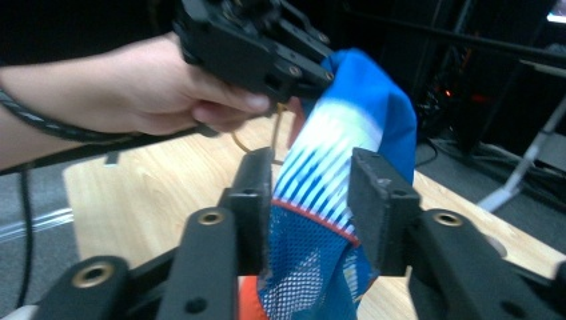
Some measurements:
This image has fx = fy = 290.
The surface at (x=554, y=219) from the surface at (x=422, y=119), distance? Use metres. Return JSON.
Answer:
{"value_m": 0.84}
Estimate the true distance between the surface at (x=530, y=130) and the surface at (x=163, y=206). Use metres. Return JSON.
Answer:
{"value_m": 1.95}
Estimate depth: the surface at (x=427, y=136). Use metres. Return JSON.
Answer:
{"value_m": 2.01}
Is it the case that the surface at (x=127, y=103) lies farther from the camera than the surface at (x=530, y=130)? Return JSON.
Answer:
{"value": false}
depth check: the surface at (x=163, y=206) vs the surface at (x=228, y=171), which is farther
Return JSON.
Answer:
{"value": "surface at (x=228, y=171)"}
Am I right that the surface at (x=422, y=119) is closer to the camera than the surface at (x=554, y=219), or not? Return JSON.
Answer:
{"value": false}
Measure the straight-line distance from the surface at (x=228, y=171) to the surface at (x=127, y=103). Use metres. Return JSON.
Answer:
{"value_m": 0.39}
